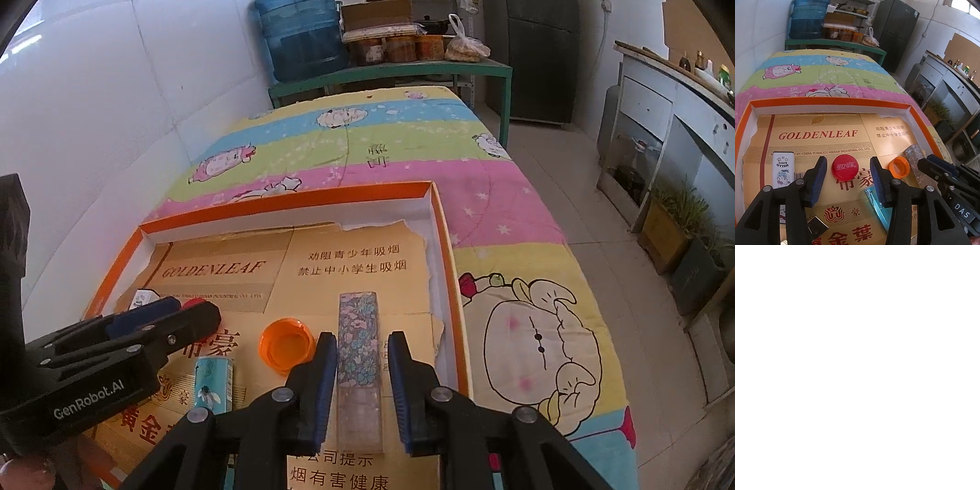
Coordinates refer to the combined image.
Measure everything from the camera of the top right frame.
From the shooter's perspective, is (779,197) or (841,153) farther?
(841,153)

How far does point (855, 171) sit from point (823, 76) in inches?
9.70

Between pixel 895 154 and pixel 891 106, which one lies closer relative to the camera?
pixel 895 154

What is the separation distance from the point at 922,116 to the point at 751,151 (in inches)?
14.47

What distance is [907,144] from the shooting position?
0.622ft

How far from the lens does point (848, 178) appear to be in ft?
0.376

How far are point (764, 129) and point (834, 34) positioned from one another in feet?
2.922

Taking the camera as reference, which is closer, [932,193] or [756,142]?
[932,193]

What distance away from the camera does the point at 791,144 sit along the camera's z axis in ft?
0.425

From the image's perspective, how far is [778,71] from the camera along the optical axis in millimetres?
247

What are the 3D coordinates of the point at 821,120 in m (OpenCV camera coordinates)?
(-0.054, -0.004, 0.172)

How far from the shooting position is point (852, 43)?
73.6 centimetres

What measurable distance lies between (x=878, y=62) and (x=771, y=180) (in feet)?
3.561

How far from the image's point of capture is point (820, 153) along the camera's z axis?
0.442 feet

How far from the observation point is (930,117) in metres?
1.128

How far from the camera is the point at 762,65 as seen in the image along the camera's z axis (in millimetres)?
267

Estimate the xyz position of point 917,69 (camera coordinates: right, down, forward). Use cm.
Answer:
(84.4, -74.2, 134.9)
